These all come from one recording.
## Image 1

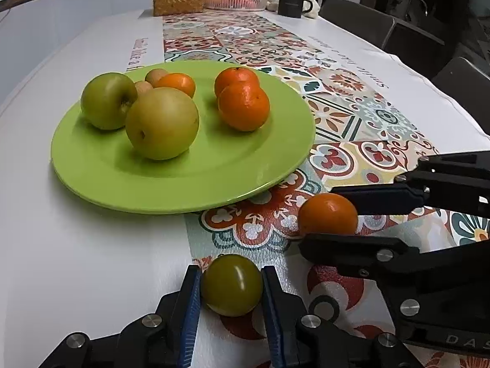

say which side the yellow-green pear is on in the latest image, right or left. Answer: left
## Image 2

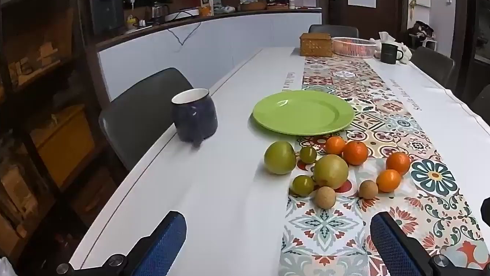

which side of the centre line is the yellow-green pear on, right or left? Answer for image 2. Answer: right
